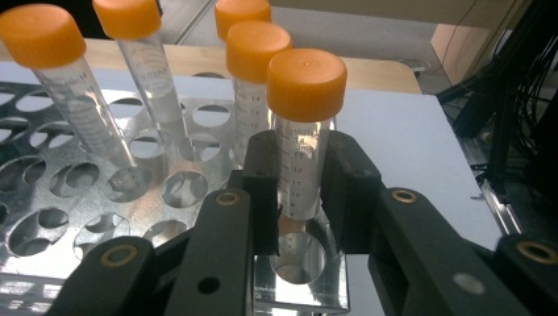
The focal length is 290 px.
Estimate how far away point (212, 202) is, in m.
0.070
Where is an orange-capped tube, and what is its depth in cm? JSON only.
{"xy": [307, 71], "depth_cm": 6.8}
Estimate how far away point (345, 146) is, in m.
0.087
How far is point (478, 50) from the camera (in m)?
1.317
